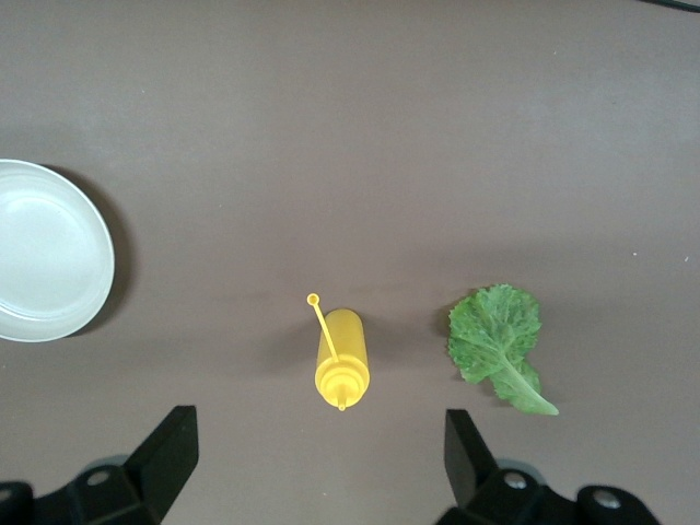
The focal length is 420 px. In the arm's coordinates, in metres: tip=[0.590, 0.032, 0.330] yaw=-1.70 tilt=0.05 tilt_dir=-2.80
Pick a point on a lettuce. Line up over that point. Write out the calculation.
Lettuce: at (494, 323)
Spot straight below the gripper: (333, 269)
Gap right in the image ≈ 0.186 m
Gap up in the image ≈ -0.065 m
Image right, in the arm's axes = (cos(yaw), sin(yaw)) = (cos(-1.70), sin(-1.70)) = (-0.129, -0.992)
Image up, in the arm's axes = (-sin(yaw), cos(yaw)) = (0.992, -0.129)
Move = gap right × image right + gap up × image up = 0.186 × (-0.129, -0.992) + (-0.065) × (0.992, -0.129) = (-0.088, -0.176) m
New position = tip + move = (0.590, 0.032) + (-0.088, -0.176) = (0.502, -0.144) m
Distance to move = √((-0.088)² + (-0.176)²) = 0.197 m
Lined up to begin with (within 0.02 m)? 0.197 ≥ 0.02, so no
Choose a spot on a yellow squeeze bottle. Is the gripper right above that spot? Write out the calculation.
Yellow squeeze bottle: at (341, 363)
Spot straight below the gripper: (333, 269)
Gap right in the image ≈ 0.006 m
Gap up in the image ≈ -0.058 m
Image right, in the arm's axes = (cos(yaw), sin(yaw)) = (cos(-1.70), sin(-1.70)) = (-0.129, -0.992)
Image up, in the arm's axes = (-sin(yaw), cos(yaw)) = (0.992, -0.129)
Move = gap right × image right + gap up × image up = 0.006 × (-0.129, -0.992) + (-0.058) × (0.992, -0.129) = (-0.058, 0.002) m
New position = tip + move = (0.590, 0.032) + (-0.058, 0.002) = (0.532, 0.034) m
Distance to move = √((-0.058)² + 0.002²) = 0.058 m
Lined up (within 0.02 m)? 0.058 ≥ 0.02, so no
